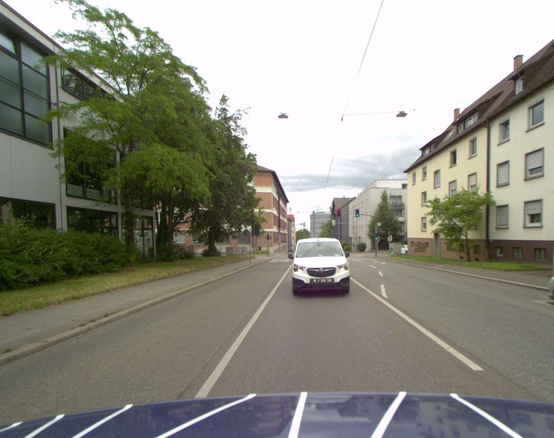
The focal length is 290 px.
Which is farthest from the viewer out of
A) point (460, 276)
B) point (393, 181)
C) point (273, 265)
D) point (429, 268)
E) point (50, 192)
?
point (393, 181)

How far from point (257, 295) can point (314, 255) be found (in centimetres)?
259

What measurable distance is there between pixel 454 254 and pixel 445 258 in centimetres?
102

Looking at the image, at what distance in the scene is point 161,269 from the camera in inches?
675

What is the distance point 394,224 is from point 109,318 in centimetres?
5156

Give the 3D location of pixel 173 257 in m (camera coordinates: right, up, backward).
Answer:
(-7.43, -2.94, -22.03)

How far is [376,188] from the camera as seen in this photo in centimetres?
5708

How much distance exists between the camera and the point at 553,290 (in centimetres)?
666

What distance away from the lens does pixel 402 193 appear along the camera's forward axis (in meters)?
57.9

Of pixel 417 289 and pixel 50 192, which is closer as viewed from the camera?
pixel 417 289

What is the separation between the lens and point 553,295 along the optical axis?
660 centimetres

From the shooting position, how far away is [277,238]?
63.4 metres

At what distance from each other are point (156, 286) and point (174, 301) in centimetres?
320

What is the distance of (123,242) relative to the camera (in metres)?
15.5

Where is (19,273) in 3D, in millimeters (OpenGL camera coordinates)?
(-7732, -1717, -9575)

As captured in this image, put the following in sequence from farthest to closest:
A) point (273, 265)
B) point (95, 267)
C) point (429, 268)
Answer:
1. point (273, 265)
2. point (429, 268)
3. point (95, 267)

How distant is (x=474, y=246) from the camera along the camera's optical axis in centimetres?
1959

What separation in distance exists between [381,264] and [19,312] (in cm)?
2250

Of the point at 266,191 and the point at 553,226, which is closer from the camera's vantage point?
the point at 553,226

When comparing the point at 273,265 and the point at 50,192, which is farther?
the point at 273,265

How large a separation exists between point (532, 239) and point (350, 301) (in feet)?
49.9

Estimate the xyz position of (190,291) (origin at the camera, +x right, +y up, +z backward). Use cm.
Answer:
(-308, -266, -1073)

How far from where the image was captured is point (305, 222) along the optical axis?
184 ft
